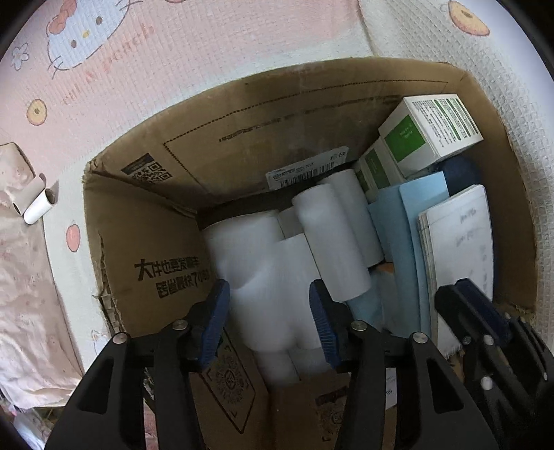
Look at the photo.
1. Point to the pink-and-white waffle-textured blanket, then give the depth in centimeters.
x=155, y=69, 21.9 centimeters
